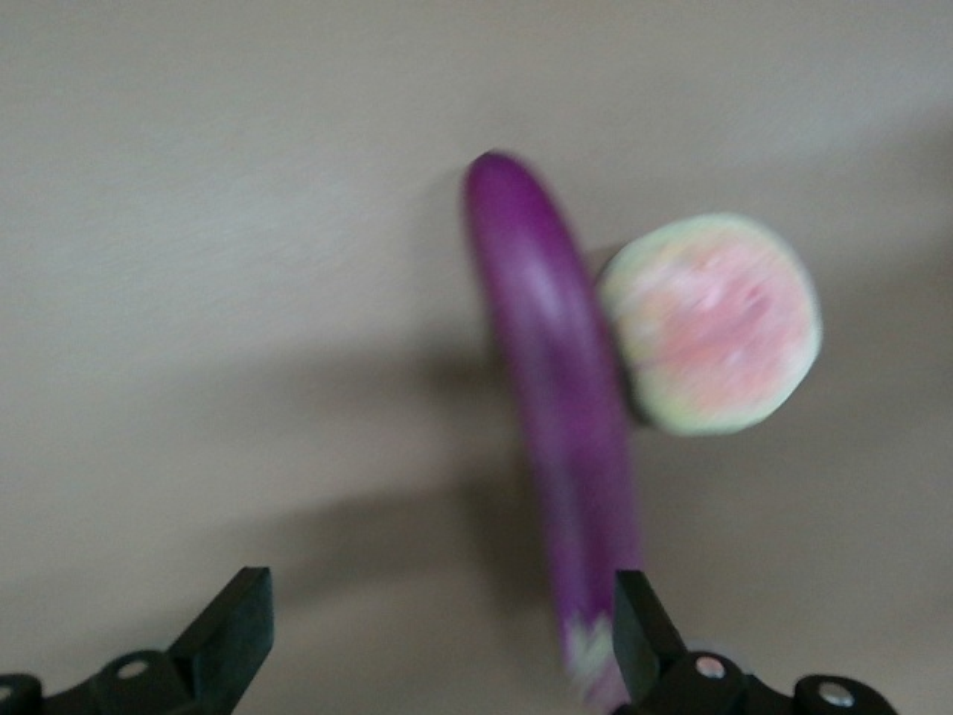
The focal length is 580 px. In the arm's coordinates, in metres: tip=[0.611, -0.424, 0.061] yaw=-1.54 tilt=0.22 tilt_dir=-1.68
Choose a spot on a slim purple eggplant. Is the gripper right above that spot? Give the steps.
Slim purple eggplant: pixel (551, 328)
Spot straight below the gripper: (419, 503)
Offset right in the picture ≈ 0.037 m
Offset up in the picture ≈ 0.070 m
Picture right, in the arm's axes = (cos(yaw), sin(yaw)) = (cos(-1.54), sin(-1.54)) = (0.031, -1.000)
Picture up, in the arm's axes = (-sin(yaw), cos(yaw)) = (1.000, 0.031)
Move = offset right × picture right + offset up × picture up = 0.037 × (0.031, -1.000) + 0.070 × (1.000, 0.031) = (0.071, -0.035) m
New position = tip + move = (0.611, -0.424) + (0.071, -0.035) = (0.682, -0.459) m
Length of the move = √(0.071² + (-0.035)²) = 0.079 m
Lined up (within 0.02 m)? 0.079 ≥ 0.02, so no
